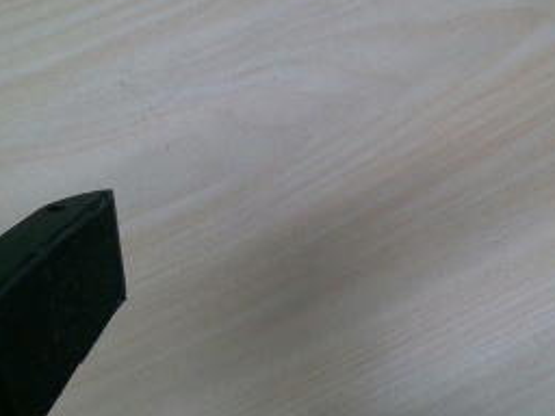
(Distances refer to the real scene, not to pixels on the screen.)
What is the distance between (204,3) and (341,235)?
0.094 m

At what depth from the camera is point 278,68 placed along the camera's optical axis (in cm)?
16.4

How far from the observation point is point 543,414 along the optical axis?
0.146 metres

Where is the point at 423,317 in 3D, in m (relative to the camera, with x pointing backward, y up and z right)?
(-0.151, -0.036, 0.048)

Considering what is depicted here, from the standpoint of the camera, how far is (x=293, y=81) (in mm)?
163

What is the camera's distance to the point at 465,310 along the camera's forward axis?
15.1cm

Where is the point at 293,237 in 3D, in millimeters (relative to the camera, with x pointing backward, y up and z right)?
(-156, -10, 6)

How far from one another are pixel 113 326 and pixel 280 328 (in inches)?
2.10

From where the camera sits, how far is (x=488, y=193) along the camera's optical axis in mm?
155

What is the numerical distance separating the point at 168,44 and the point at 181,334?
3.87 inches

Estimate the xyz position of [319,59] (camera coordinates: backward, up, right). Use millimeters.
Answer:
(-163, 52, 15)

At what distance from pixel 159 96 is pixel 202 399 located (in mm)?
101

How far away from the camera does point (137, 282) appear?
157 millimetres

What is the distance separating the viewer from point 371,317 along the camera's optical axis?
0.152m

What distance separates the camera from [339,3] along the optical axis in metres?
0.166

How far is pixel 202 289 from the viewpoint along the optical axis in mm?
156

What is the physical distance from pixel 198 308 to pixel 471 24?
0.449 feet
